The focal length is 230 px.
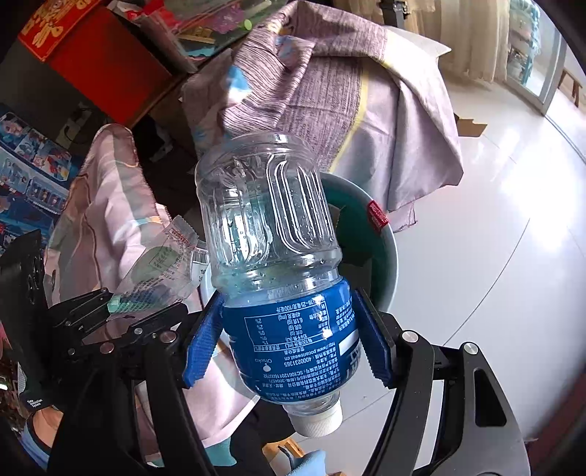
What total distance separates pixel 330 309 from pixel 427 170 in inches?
17.98

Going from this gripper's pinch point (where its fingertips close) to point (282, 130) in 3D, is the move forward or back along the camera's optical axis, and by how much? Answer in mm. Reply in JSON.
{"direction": "forward", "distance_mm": 129}

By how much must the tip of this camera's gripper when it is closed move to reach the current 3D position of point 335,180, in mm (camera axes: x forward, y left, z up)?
(122, -52, 100)

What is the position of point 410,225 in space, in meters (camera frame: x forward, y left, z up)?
(0.617, -0.370, 0.032)

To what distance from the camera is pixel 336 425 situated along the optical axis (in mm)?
88

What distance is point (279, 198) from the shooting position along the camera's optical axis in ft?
0.284

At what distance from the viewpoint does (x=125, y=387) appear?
0.161 ft

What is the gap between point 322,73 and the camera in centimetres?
24.9

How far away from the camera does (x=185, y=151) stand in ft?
1.957

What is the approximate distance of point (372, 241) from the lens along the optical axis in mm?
269

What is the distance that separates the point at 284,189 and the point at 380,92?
0.900 feet

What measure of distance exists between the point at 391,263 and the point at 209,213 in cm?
17.6

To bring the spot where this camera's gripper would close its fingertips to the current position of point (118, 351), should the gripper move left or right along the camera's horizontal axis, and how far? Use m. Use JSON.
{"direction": "left", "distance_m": 0.065}

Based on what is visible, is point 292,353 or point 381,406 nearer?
point 292,353

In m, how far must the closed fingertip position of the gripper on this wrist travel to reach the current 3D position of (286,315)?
0.051

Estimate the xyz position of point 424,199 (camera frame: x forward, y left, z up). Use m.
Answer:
(0.624, -0.434, 0.118)

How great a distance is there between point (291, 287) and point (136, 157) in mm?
489

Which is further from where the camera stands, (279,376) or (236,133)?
(236,133)

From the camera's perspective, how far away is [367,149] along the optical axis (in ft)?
1.005

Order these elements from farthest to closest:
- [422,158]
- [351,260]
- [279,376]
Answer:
[422,158] → [351,260] → [279,376]

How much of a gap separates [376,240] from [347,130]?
0.485ft

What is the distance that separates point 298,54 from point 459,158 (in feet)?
1.293

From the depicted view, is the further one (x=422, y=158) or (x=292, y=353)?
(x=422, y=158)

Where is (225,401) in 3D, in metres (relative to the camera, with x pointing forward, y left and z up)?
(0.173, 0.064, -0.165)

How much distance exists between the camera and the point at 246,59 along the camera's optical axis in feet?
0.751

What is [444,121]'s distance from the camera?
299 millimetres

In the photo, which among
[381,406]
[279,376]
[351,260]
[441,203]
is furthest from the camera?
[441,203]
